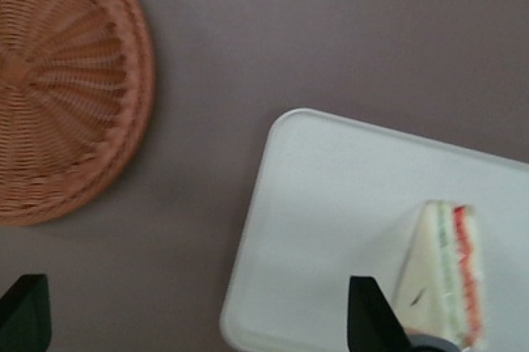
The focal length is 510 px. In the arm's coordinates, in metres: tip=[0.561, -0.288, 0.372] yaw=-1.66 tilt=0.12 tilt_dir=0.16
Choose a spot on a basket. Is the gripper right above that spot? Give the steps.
Basket: pixel (3, 46)
Spot straight below the gripper: (238, 152)
Gap right in the picture: about -0.237 m
Gap up in the picture: about 0.113 m
Picture right, in the arm's axes = (cos(yaw), sin(yaw)) = (cos(-1.66), sin(-1.66)) = (-0.089, -0.996)
Picture up, in the arm's axes = (-sin(yaw), cos(yaw)) = (0.996, -0.089)
Move = gap right * picture right + gap up * picture up = -0.237 * (-0.089, -0.996) + 0.113 * (0.996, -0.089) = (0.134, 0.226) m
New position = tip + move = (0.561, -0.288) + (0.134, 0.226) = (0.695, -0.062) m
Length of the move = sqrt(0.134^2 + 0.226^2) = 0.263 m
Lined up (within 0.02 m)? 0.263 >= 0.02, so no
